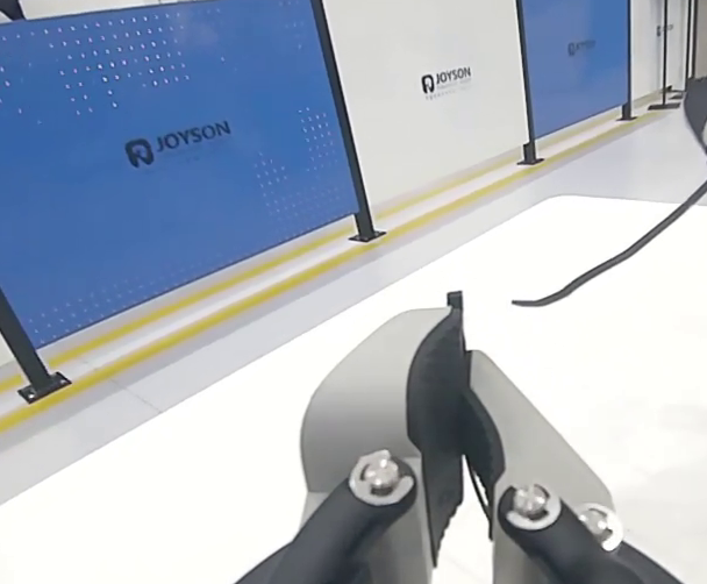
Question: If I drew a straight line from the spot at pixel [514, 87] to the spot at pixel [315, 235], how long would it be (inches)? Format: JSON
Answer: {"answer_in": 60.6}

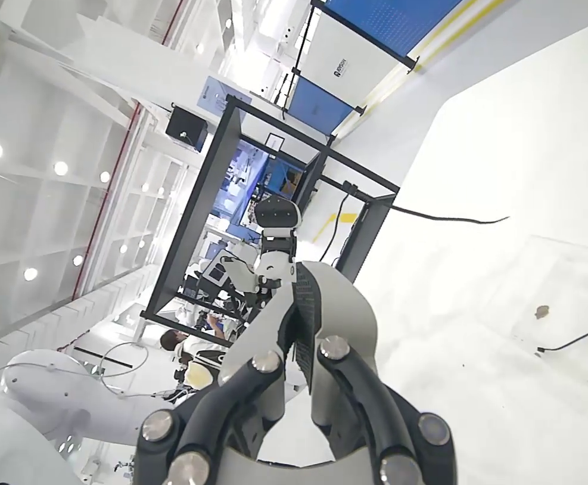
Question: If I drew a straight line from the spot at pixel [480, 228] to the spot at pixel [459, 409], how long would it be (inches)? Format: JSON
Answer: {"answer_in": 8.8}

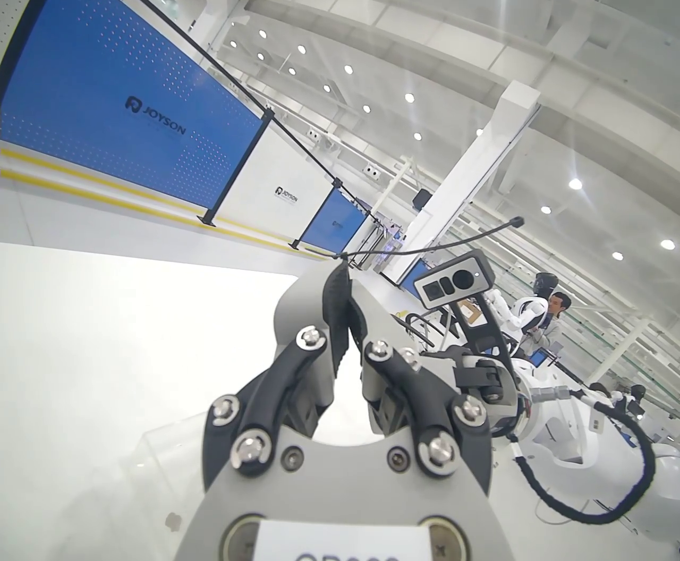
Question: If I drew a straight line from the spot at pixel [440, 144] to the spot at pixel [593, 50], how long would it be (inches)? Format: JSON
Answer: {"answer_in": 111.2}

